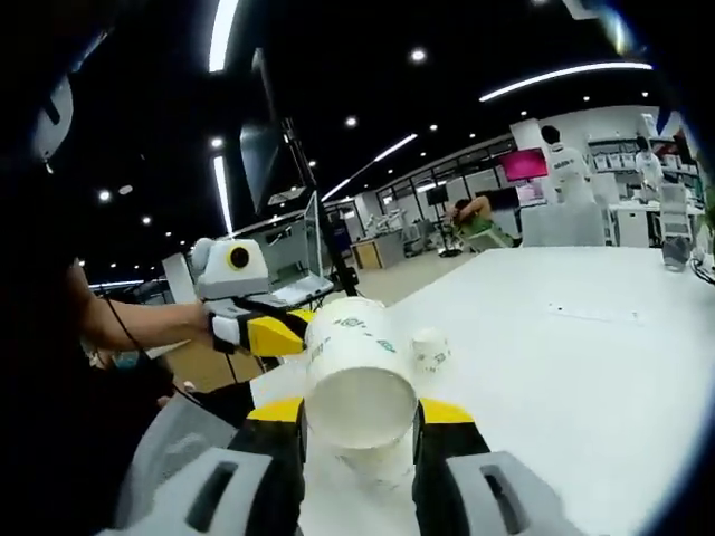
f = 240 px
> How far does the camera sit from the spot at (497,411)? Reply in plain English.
Close to 24.2 cm.
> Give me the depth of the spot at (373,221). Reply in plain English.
Maybe 534.0 cm.
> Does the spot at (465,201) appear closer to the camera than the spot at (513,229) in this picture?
Yep
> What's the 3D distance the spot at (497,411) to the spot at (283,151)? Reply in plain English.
63.6 cm
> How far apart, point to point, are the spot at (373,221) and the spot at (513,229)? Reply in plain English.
Somewhere around 309.7 cm.
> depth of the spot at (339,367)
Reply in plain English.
I'd say 9.3 cm.
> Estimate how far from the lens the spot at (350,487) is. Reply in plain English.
Estimated at 20.3 cm.
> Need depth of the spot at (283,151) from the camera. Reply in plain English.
Its depth is about 45.8 cm.
